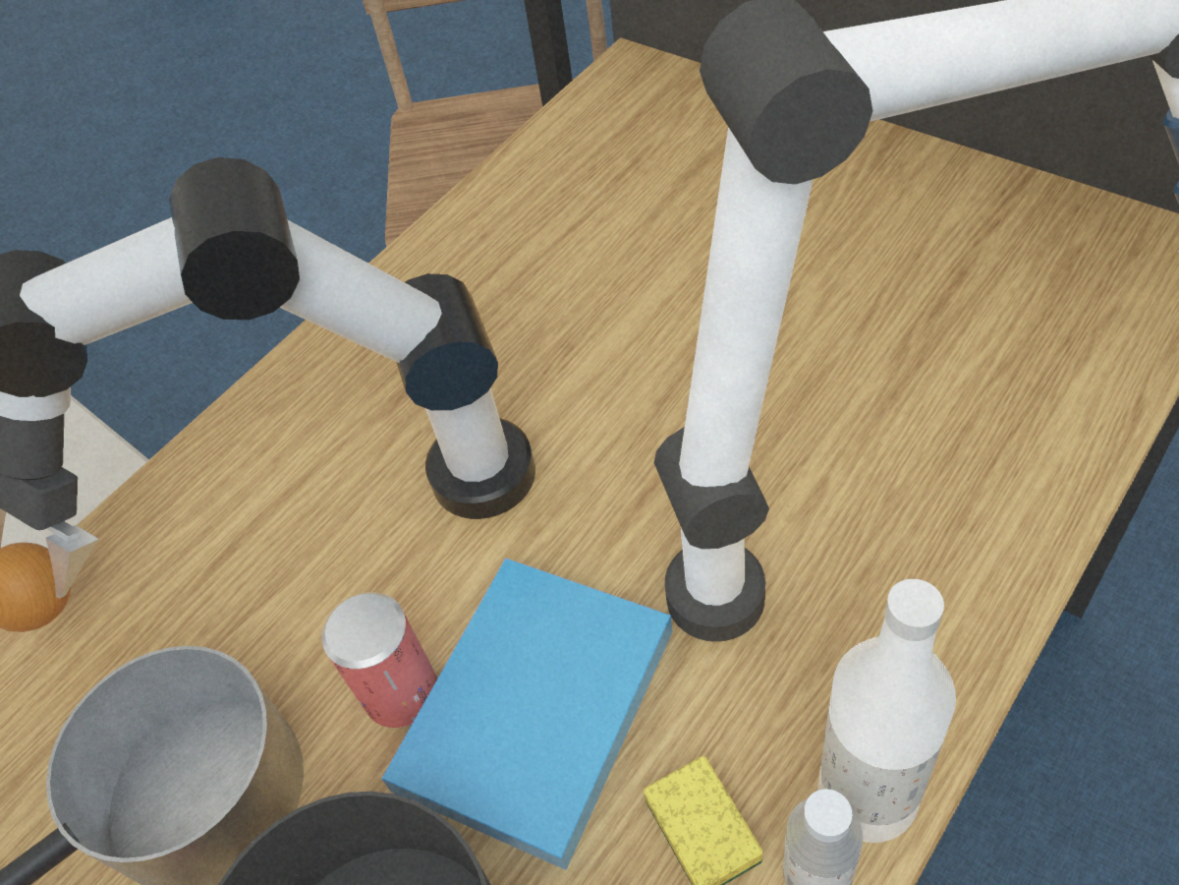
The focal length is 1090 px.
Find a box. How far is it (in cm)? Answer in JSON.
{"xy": [532, 711], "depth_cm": 87.8}
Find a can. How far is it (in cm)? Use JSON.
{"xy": [379, 658], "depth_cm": 82.3}
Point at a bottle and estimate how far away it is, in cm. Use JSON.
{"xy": [821, 841], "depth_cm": 70.0}
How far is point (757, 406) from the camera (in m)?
0.724
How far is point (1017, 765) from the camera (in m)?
1.649
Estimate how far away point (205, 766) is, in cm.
91.1
